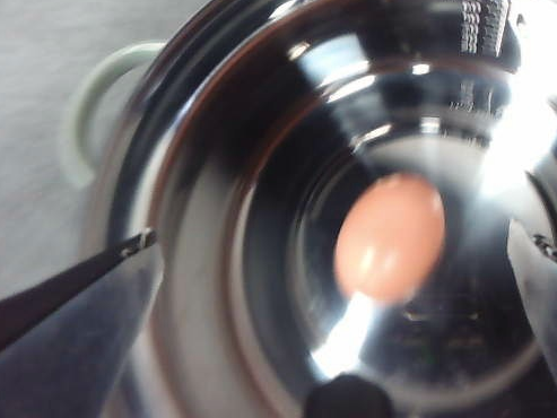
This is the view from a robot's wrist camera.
The forward distance from the fingertips along the approach axis to the egg seen at column 390, row 235 is 2.6 inches.
The open steamer seen at column 342, row 159 is at a depth of 10.7 inches.
Measured against the claw, the egg seen at column 390, row 235 lies right.
